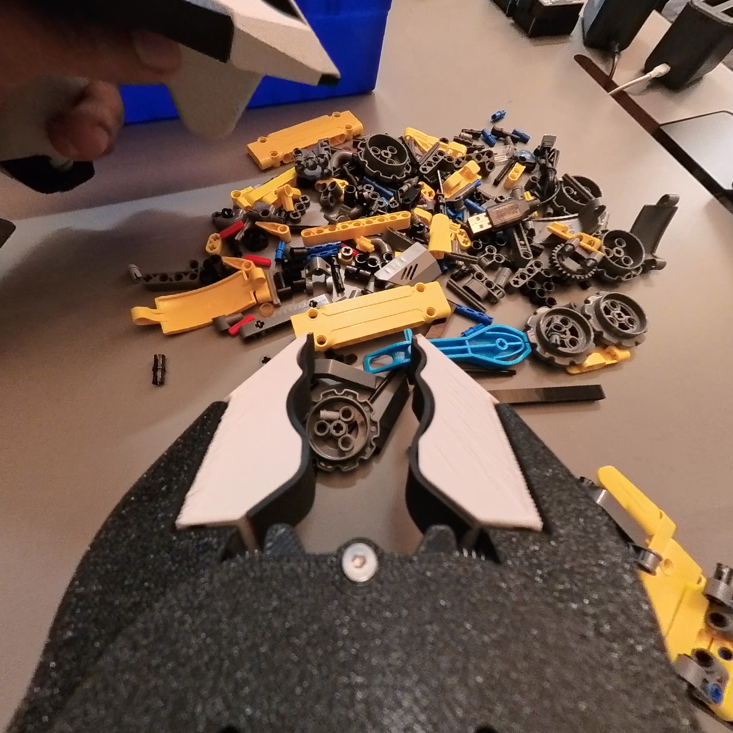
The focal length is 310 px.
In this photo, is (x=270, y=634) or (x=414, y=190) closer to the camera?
(x=270, y=634)

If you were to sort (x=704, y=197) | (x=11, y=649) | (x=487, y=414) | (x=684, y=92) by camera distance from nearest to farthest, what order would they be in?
(x=487, y=414) → (x=11, y=649) → (x=704, y=197) → (x=684, y=92)

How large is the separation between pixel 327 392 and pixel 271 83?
0.250 metres

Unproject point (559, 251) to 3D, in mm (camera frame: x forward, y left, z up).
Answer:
(200, -126, 74)

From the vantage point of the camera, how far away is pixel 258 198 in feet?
0.671

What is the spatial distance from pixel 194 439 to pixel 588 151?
14.34 inches

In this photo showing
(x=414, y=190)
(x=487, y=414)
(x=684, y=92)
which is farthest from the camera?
(x=684, y=92)

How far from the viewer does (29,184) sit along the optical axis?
15.5 cm

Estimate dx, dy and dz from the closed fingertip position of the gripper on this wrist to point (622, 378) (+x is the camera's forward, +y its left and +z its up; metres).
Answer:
(0.034, -0.156, -0.022)

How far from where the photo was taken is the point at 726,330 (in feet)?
0.678

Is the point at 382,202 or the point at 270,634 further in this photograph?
the point at 382,202

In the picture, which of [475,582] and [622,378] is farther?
[622,378]

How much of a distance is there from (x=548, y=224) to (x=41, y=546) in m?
0.340

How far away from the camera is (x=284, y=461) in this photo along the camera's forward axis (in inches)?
2.93

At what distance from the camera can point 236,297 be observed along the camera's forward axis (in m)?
0.179

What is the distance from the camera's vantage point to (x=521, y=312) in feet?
0.652

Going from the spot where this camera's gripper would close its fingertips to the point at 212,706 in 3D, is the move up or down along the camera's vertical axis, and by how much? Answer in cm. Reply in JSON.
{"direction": "down", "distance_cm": 5.6}

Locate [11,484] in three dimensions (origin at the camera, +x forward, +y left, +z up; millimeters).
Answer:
(140, 161, -54)

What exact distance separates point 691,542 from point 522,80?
15.43 inches

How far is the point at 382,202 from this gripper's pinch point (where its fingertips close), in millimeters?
111

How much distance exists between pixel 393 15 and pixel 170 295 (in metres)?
0.383

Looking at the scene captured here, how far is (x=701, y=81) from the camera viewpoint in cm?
32.6

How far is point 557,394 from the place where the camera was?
0.561ft

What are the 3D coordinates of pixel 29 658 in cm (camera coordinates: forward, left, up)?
(11.9, 13.0, -11.3)

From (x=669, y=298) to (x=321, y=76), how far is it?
258 millimetres

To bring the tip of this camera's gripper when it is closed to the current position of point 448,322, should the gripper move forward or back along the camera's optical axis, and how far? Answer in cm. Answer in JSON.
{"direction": "forward", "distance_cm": 3.2}

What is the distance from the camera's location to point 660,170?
0.264 metres
